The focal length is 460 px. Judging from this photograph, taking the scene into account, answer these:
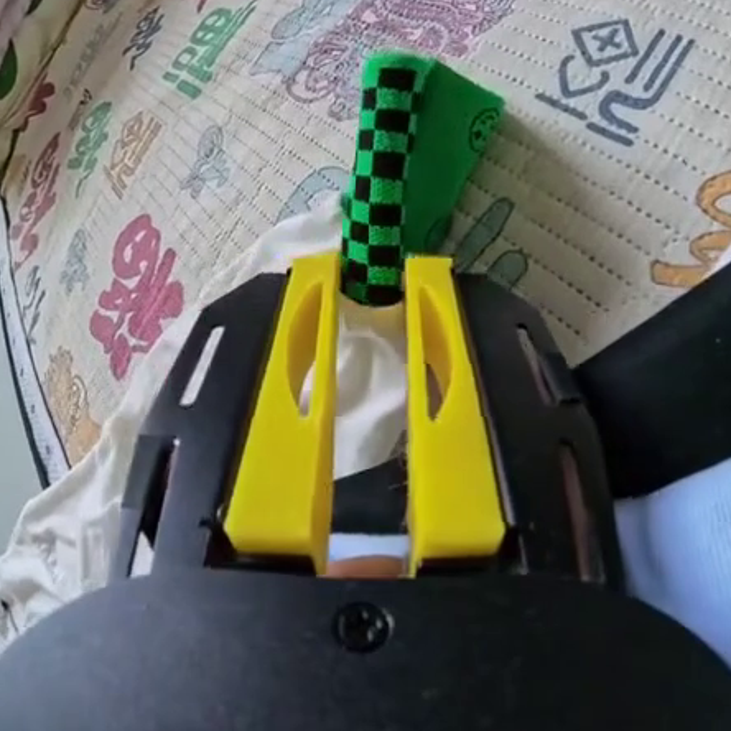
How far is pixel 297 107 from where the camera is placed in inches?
16.36

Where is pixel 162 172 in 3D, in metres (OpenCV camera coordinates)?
(-0.271, -0.246, 0.538)

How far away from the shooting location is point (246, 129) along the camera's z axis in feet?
1.500

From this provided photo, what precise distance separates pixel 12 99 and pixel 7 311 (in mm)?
632

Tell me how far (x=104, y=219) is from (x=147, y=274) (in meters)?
0.181

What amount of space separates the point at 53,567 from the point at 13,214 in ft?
2.766

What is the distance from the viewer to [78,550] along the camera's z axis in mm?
578

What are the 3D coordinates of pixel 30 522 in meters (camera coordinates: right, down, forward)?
(-0.566, 0.297, 0.664)

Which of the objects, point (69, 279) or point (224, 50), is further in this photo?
point (69, 279)

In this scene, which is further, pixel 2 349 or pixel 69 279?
pixel 2 349

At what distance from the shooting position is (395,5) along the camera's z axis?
34.9 centimetres

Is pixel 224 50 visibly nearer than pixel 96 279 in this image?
Yes

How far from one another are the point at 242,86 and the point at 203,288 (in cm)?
25.0

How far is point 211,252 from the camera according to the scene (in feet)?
1.536

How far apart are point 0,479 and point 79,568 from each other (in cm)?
38.0

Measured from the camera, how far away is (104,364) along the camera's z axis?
0.575 m

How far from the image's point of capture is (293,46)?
16.82 inches

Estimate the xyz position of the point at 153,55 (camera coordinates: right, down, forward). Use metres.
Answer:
(-0.363, -0.505, 0.610)

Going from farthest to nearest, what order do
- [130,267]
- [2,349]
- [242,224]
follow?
[2,349] → [130,267] → [242,224]

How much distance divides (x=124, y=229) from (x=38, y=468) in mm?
430

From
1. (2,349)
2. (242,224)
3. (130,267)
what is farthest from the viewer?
(2,349)

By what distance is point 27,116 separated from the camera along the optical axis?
957 millimetres

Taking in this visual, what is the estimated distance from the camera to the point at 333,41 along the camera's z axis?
394mm
